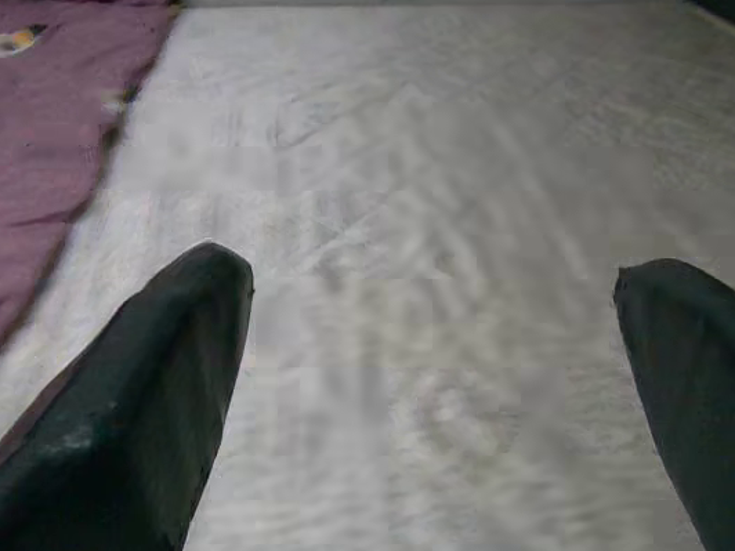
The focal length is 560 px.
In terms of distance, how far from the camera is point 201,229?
2.118 ft

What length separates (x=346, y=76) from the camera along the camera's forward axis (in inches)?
37.58

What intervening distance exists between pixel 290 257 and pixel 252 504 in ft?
0.883

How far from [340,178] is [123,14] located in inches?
25.69

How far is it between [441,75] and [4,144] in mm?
666

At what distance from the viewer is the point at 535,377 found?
495 mm

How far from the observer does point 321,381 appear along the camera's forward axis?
492mm

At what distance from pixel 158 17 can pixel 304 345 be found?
0.846 meters

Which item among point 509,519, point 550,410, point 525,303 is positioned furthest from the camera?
point 525,303

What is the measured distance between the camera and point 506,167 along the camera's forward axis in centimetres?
74.7

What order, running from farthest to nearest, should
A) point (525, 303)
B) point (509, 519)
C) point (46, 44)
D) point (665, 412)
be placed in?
point (46, 44) → point (525, 303) → point (509, 519) → point (665, 412)

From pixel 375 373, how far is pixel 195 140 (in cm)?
47.4

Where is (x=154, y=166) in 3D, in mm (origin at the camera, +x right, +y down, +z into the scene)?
(-279, -143, 742)

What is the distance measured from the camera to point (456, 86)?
93.3cm

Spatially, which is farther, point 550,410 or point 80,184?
point 80,184

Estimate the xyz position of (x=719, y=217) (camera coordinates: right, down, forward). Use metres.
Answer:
(0.439, -0.072, 0.679)

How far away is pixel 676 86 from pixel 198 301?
1.115 metres

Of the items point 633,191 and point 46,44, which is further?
point 46,44

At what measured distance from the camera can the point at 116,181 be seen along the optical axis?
71.8 cm

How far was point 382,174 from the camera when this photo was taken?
28.75 inches

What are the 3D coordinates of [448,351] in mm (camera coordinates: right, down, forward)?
(75, 70, 517)

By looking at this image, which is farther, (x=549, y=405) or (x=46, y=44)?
(x=46, y=44)

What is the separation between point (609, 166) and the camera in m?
0.759
